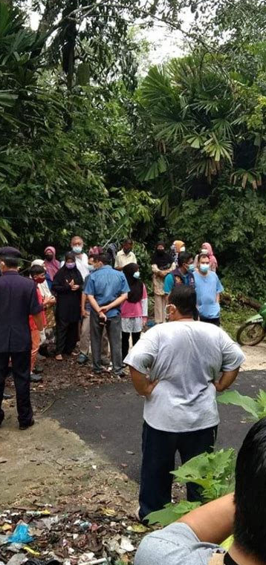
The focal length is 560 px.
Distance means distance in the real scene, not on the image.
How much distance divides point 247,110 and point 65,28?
4042 mm

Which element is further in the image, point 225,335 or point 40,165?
point 40,165

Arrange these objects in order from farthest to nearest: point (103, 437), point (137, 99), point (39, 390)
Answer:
point (137, 99) → point (39, 390) → point (103, 437)

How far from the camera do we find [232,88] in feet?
35.8

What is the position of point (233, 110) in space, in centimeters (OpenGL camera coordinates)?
(211, 360, -1157)

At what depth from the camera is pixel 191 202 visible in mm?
12357

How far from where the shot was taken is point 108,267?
6994mm

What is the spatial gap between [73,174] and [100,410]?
17.1 feet

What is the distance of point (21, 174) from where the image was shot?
9.26m

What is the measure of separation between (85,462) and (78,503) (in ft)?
2.55

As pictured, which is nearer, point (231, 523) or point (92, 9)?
point (231, 523)

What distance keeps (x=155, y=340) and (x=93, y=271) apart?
3.83 m

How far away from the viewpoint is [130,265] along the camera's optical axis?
24.4 ft

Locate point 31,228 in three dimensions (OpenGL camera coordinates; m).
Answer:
(-1.71, 0.92, -9.48)

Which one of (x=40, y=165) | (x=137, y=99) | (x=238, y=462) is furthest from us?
(x=137, y=99)

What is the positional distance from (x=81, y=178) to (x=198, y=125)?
3292 mm

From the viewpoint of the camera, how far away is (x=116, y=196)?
41.6 feet

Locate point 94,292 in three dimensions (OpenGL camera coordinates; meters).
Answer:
(-0.47, -0.12, -6.94)

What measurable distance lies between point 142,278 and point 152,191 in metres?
2.45

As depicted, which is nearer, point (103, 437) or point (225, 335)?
point (225, 335)

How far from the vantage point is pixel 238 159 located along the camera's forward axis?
12.9 m

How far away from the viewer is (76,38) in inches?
412

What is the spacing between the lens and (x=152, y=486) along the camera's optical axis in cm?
337
